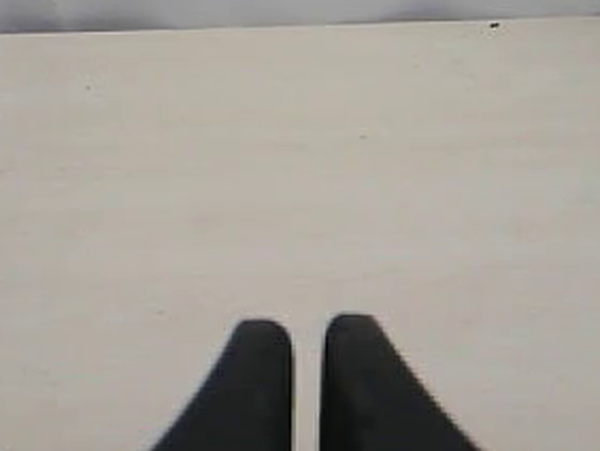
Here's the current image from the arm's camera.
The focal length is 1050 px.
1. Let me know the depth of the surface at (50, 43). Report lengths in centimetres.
71.4 centimetres
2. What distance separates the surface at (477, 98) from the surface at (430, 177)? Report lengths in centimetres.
9.8 centimetres
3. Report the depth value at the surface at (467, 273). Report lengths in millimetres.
483 millimetres
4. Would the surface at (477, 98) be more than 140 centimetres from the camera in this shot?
nope
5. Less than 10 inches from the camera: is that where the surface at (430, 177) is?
nope
